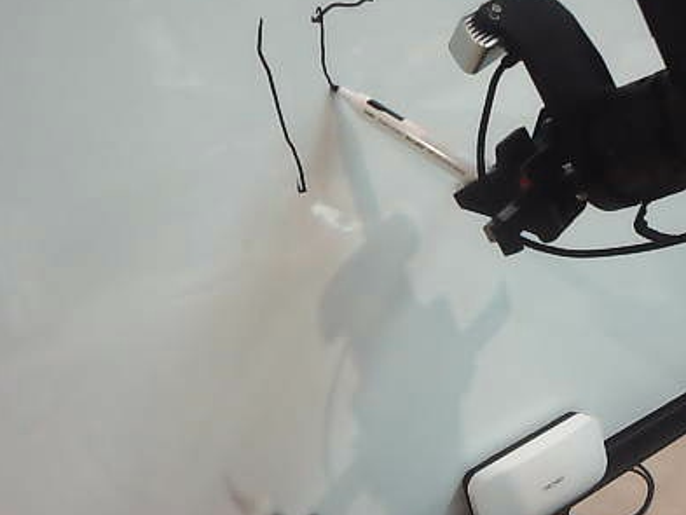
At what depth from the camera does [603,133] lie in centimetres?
38.5

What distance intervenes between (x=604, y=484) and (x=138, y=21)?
1.738 feet

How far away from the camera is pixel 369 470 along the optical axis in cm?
60.9

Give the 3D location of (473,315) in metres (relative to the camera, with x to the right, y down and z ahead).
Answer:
(0.103, 0.045, 0.621)

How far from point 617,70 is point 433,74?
172 mm

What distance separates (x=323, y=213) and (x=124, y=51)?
16.7 cm

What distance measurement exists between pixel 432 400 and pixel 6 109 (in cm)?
36.6

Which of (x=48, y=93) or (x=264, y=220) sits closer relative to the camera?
(x=48, y=93)

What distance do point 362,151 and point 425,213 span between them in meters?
0.07

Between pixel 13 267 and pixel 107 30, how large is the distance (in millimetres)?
150

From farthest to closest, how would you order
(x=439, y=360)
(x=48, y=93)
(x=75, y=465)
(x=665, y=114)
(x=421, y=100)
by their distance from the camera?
(x=439, y=360), (x=421, y=100), (x=75, y=465), (x=48, y=93), (x=665, y=114)

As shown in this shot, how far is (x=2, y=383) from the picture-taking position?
0.48 metres

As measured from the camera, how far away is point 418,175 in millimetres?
574

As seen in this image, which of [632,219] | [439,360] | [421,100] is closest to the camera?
[421,100]

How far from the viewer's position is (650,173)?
379 millimetres

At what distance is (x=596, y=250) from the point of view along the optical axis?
62.1 centimetres

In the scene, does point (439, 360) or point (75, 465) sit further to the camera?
point (439, 360)

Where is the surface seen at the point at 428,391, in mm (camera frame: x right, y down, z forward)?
(66, 104, 617)

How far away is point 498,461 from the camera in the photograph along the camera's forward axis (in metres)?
0.65

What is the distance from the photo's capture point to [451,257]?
0.60 meters

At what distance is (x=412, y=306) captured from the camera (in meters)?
0.59

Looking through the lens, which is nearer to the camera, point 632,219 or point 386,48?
point 386,48

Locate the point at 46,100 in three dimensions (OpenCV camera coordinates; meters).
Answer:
(-0.171, -0.091, 0.461)
